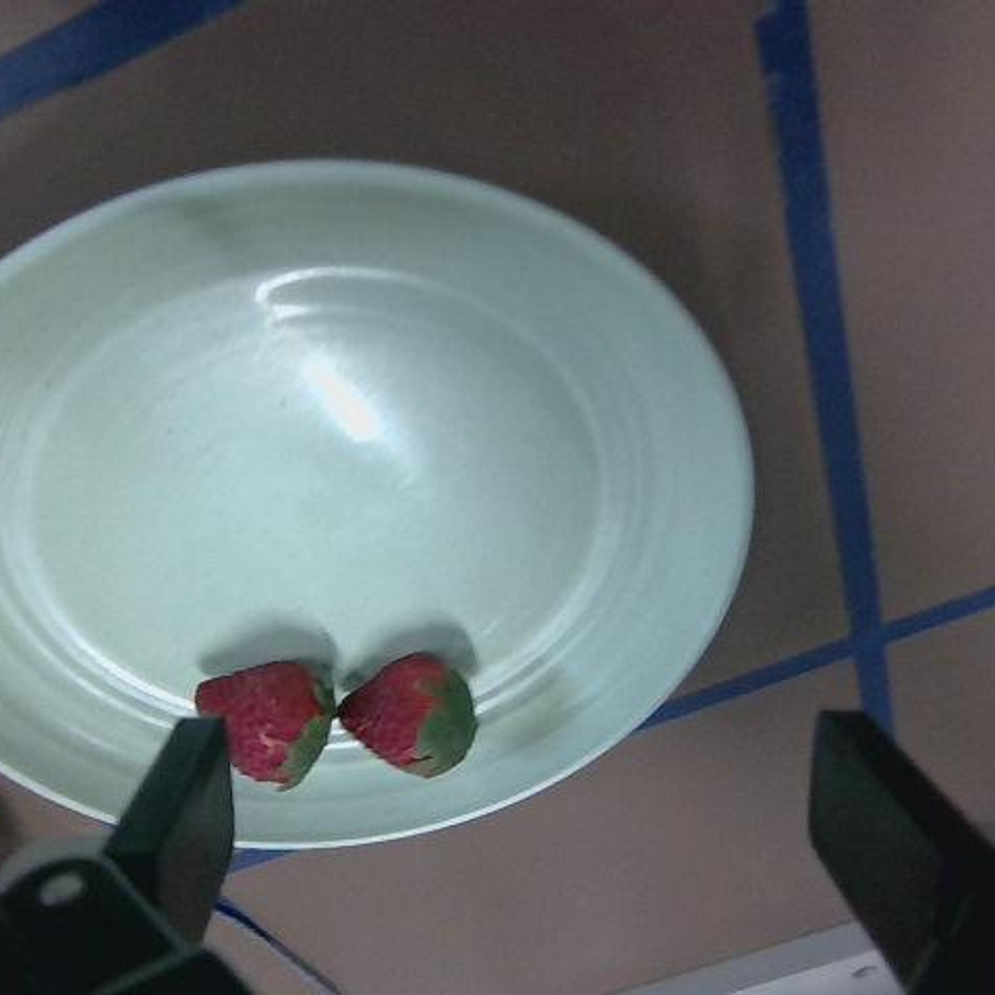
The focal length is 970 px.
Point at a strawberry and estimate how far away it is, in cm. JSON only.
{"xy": [278, 705], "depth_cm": 24.4}
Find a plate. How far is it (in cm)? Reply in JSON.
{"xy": [343, 415], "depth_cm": 21.4}
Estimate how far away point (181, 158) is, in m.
0.180
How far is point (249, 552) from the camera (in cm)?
23.5
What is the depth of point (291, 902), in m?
0.349
